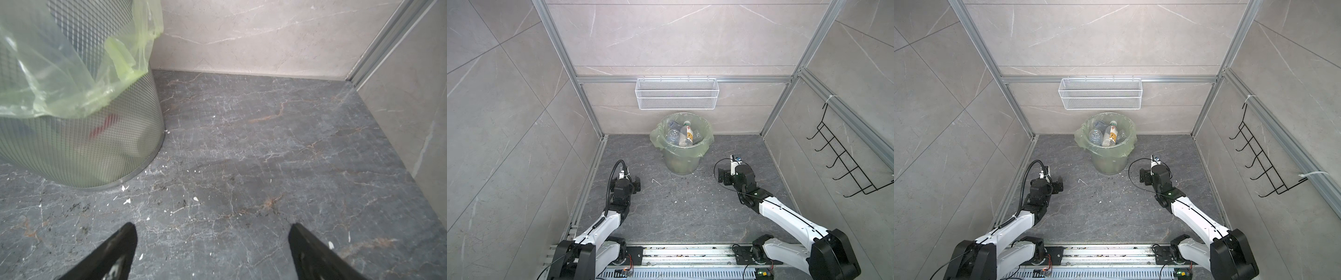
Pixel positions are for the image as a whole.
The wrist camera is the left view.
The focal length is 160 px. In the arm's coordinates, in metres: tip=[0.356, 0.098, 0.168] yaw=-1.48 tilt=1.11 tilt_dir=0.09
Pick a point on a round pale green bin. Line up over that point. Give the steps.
Round pale green bin: at (96, 150)
Where the gripper would land: (211, 249)
Gap right in the picture ~ -0.147 m
Gap up in the picture ~ 0.096 m
Picture right, in the arm's axes = (cos(yaw), sin(yaw)) = (cos(-1.48), sin(-1.48)) = (0.091, -0.996)
Picture up, in the arm's axes = (-sin(yaw), cos(yaw)) = (0.996, 0.091)
Move = gap right * picture right + gap up * picture up = -0.147 * (0.091, -0.996) + 0.096 * (0.996, 0.091) = (0.082, 0.155) m
New position = tip + move = (0.356, 0.098) + (0.082, 0.155) = (0.438, 0.253) m
Distance to move = sqrt(0.082**2 + 0.155**2) = 0.175 m
Lined up to begin with (within 0.02 m)? 0.175 >= 0.02, so no
